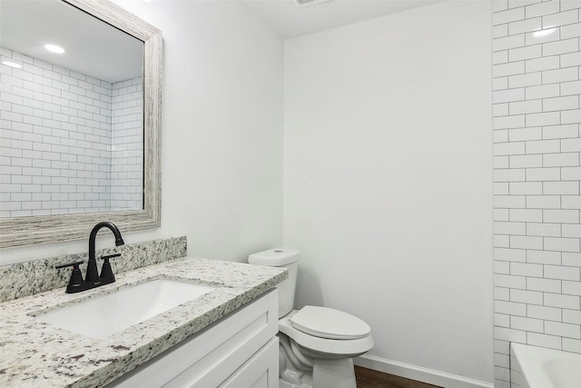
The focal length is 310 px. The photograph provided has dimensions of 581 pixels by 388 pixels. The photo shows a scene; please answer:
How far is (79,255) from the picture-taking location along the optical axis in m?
1.07

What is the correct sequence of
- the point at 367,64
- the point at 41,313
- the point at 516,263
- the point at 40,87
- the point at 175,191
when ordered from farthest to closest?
the point at 367,64, the point at 516,263, the point at 175,191, the point at 40,87, the point at 41,313

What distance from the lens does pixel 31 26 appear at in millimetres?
972

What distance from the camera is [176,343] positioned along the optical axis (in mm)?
759

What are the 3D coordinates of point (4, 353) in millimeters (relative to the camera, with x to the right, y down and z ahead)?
(-561, 312, 613)

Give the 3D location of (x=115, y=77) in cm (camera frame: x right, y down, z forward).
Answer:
(-68, -45, 122)

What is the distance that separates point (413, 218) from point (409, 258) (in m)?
0.27

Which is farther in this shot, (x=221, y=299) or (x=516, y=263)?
(x=516, y=263)

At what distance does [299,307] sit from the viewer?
7.93ft

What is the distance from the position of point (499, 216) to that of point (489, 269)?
0.32 metres

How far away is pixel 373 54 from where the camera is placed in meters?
2.19

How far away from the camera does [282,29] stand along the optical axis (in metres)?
2.36

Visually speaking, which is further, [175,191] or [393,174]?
[393,174]

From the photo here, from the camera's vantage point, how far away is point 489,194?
1866 mm

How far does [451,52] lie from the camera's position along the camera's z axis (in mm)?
1968

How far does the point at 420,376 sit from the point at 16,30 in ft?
8.44

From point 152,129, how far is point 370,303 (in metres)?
1.75

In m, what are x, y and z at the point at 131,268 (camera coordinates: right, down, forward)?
(-0.63, 0.29, 1.24)

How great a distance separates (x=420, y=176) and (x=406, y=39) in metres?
0.93

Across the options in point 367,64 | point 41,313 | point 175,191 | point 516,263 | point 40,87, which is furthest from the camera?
point 367,64

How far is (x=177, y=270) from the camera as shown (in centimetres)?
126

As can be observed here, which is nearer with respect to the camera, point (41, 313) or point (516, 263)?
point (41, 313)

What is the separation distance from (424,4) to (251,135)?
1.41 meters
